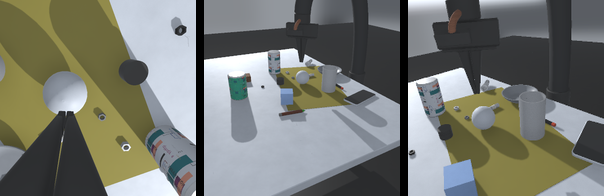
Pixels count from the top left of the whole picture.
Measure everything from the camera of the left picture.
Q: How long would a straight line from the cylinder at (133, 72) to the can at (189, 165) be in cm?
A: 14.3 centimeters
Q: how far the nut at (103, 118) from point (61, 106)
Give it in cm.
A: 10.7 centimeters
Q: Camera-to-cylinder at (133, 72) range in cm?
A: 23.5 centimeters
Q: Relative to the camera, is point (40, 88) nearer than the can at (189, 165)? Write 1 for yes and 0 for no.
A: 0
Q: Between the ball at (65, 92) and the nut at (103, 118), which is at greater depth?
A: The nut
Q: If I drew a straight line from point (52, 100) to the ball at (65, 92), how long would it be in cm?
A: 2.2 centimeters
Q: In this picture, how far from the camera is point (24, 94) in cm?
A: 25.1 centimeters
